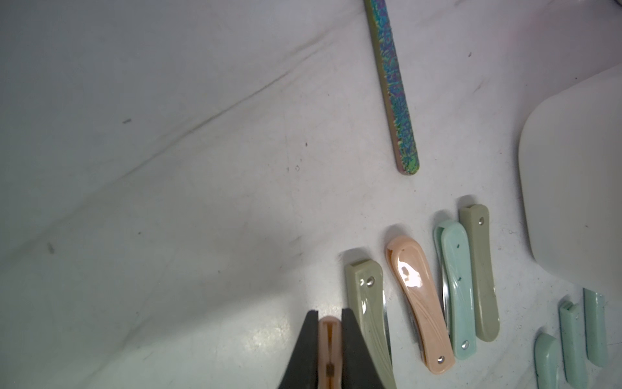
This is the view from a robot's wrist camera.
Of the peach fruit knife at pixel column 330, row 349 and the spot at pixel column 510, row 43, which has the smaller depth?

The peach fruit knife at pixel column 330, row 349

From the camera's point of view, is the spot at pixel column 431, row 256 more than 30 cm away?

No

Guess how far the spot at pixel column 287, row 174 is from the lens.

Roughly 11.0 cm

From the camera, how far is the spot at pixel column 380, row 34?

Roughly 11.8 cm

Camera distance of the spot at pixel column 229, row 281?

Roughly 10.4 cm

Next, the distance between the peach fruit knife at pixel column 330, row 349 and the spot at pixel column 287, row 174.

Roughly 7.2 cm

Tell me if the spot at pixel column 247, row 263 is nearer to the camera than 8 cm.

No

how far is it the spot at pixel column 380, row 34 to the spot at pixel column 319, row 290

Roughly 13.5 cm

